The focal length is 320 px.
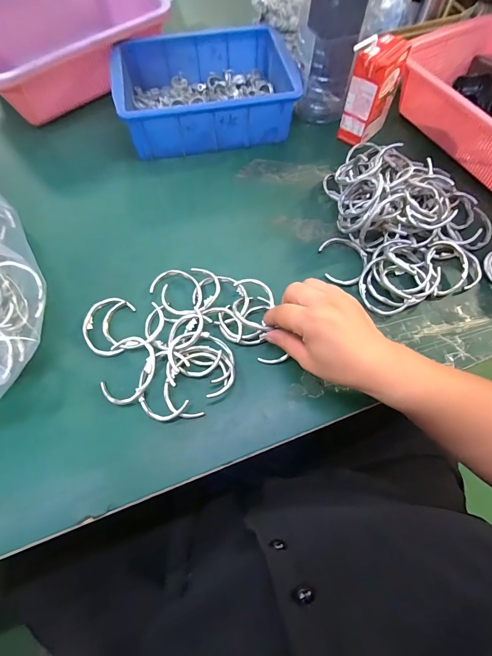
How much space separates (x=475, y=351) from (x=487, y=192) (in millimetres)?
238

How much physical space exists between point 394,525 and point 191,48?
2.087ft

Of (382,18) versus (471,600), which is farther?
(382,18)

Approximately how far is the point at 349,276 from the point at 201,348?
19.3 centimetres

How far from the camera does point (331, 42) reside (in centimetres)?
43.5

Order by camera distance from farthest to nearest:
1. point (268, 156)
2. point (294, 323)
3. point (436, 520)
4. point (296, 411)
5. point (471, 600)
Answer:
point (268, 156) > point (296, 411) > point (294, 323) > point (436, 520) > point (471, 600)

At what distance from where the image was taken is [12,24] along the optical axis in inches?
20.29

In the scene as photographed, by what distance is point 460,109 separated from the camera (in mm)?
401

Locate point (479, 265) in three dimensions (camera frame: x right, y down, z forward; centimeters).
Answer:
(27.5, -7.3, 37.6)

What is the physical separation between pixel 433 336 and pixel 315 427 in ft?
0.55

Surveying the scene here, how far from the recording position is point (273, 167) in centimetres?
45.2

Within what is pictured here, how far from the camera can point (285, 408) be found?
0.32m

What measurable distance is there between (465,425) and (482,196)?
13.56 inches

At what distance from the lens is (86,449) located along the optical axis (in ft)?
0.98

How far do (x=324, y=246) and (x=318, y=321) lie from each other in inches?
6.59

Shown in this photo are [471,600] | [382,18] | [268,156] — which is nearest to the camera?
[471,600]

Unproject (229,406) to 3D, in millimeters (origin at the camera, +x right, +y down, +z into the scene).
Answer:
(-16, 78, 317)

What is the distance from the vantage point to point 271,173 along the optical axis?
44.7cm

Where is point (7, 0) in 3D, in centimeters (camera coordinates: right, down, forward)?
(-37.2, -51.1, 49.8)

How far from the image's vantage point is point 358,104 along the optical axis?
1.402 ft

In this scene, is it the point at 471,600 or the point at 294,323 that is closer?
the point at 471,600

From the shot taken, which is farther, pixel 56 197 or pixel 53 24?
pixel 53 24

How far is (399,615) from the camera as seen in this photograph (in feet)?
0.50
